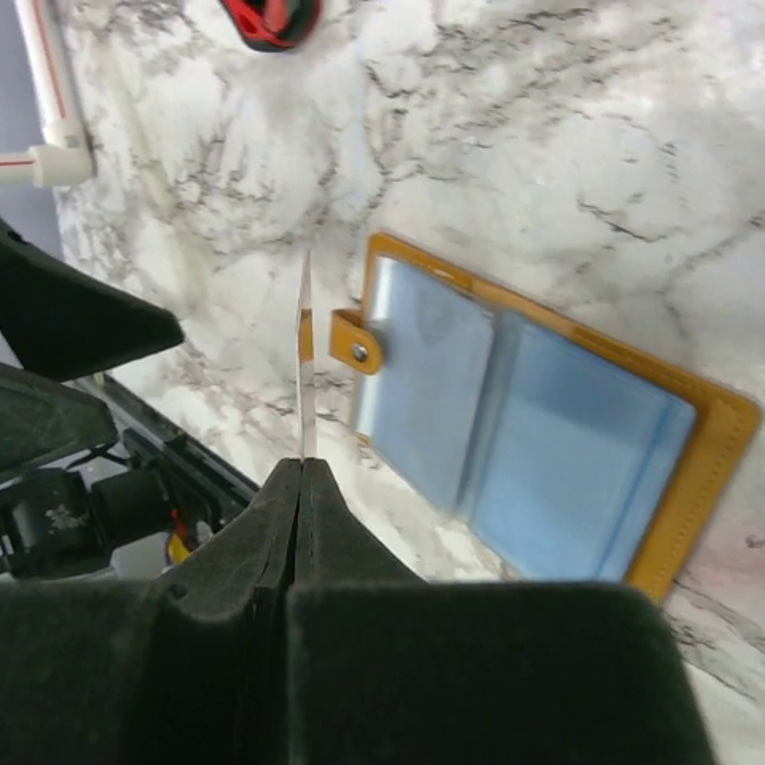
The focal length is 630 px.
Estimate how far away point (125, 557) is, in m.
0.660
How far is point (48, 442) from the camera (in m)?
0.194
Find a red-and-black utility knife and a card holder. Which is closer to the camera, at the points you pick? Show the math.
Red-and-black utility knife: at (271, 24), depth ≈ 27.0 cm
Card holder: at (587, 455), depth ≈ 20.3 cm
Compare the depths: 20.3 < 27.0
Closer: card holder
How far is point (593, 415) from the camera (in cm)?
19.8
